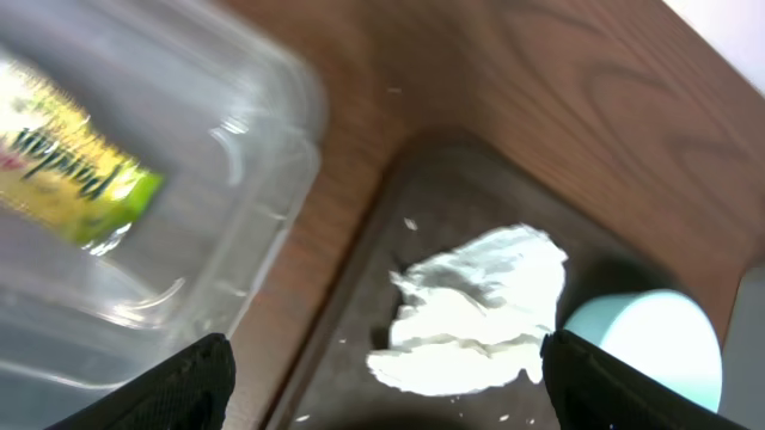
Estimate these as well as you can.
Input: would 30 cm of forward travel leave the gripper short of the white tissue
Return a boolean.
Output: false
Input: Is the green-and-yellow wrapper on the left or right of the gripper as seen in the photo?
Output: Left, judging by the image.
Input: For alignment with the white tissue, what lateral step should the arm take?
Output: Approximately 5.5 cm right.
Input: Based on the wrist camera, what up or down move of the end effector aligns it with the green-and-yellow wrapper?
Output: It's 0.8 cm up.
